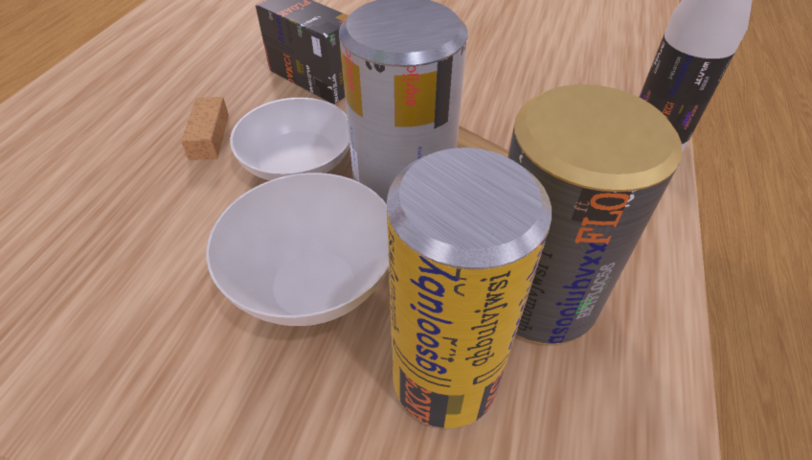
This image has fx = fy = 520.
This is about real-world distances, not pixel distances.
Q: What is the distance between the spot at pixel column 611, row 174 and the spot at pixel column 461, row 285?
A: 76 mm
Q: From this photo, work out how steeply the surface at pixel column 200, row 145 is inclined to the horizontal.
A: 88°
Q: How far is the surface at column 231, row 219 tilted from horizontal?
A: 75°
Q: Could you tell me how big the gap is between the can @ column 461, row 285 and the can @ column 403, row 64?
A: 77 mm
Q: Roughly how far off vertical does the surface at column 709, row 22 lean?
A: 17°
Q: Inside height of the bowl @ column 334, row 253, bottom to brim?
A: 41 mm
